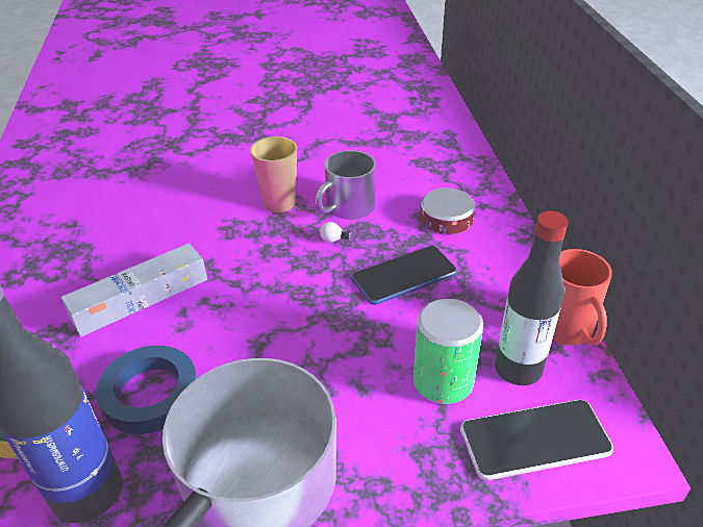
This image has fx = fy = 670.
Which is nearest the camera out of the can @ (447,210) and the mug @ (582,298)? The mug
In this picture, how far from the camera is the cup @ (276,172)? 40.4 inches
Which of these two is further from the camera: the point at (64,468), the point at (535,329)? The point at (535,329)
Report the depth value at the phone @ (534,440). 29.2 inches
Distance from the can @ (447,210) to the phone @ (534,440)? 15.7 inches
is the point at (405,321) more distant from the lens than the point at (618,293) No
